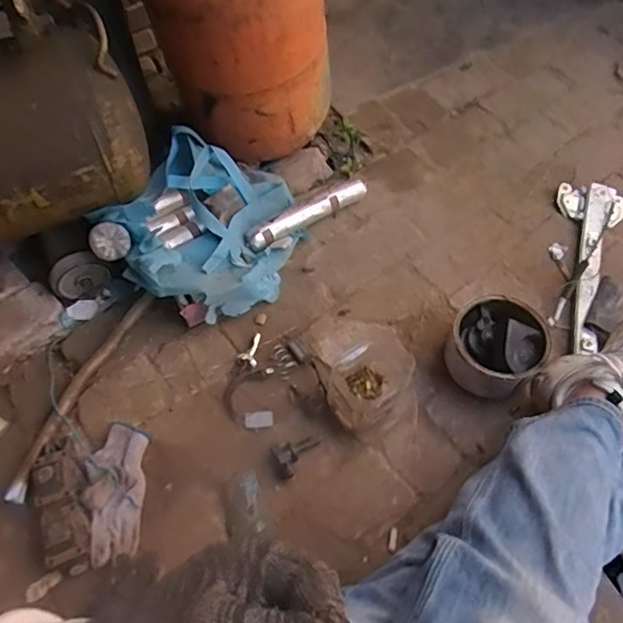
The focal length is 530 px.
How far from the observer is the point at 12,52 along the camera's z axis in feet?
2.527

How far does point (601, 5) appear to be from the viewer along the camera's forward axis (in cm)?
135.4

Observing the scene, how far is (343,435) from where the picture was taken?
0.864 meters

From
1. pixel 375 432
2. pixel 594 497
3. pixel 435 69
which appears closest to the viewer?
pixel 594 497

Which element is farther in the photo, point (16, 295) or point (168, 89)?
point (168, 89)

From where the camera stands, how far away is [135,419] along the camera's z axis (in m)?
0.887

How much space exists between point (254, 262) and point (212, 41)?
375 millimetres

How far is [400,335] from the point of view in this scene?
3.123 feet

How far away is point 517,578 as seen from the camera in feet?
1.584

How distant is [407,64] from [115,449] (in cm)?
109.9

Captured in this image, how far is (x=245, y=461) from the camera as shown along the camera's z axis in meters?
0.850

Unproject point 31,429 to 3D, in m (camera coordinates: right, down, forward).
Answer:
(-0.468, 0.197, 0.888)

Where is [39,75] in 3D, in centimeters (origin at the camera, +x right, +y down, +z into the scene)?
(-39.6, -34.4, 77.2)

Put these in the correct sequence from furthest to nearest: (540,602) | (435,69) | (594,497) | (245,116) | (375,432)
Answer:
1. (435,69)
2. (245,116)
3. (375,432)
4. (594,497)
5. (540,602)

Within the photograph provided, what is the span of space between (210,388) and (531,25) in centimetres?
121.6

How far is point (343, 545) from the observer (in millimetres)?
782

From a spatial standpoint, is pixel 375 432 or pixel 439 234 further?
pixel 439 234

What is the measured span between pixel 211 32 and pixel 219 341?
0.507m

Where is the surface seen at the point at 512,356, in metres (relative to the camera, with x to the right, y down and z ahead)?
(0.310, 0.070, 0.821)

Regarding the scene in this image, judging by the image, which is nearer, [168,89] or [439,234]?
[439,234]

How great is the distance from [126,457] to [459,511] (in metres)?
0.509

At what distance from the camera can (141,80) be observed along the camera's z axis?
1.200m

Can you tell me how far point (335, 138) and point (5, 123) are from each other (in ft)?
2.178
